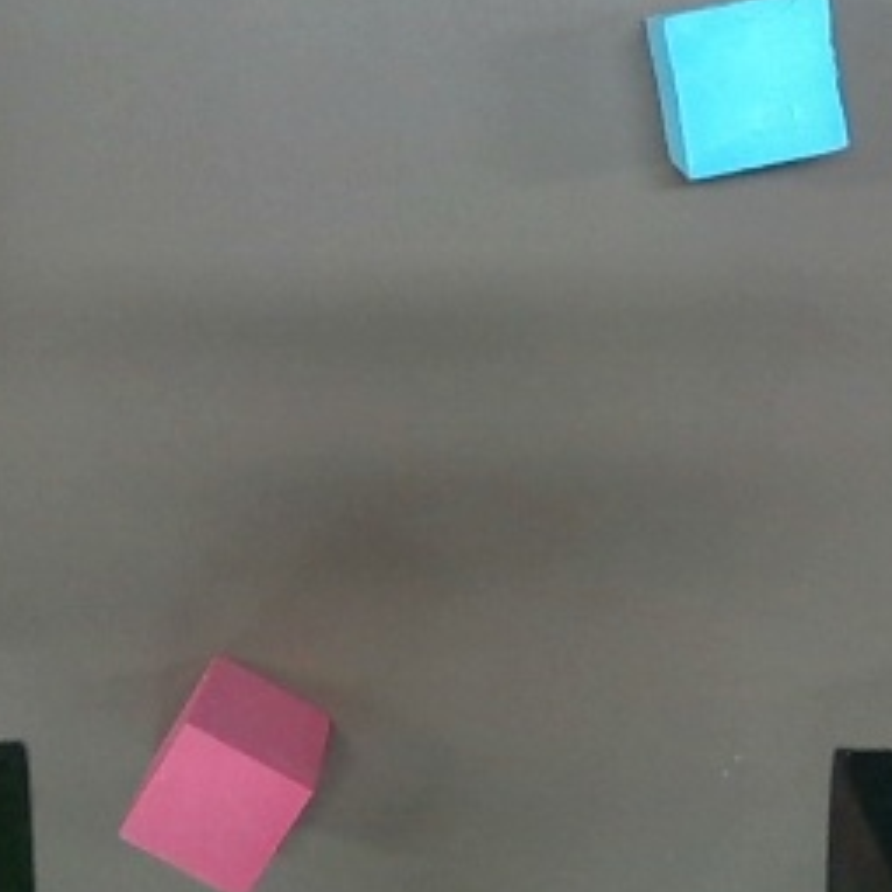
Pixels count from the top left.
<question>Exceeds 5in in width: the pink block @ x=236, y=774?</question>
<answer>no</answer>
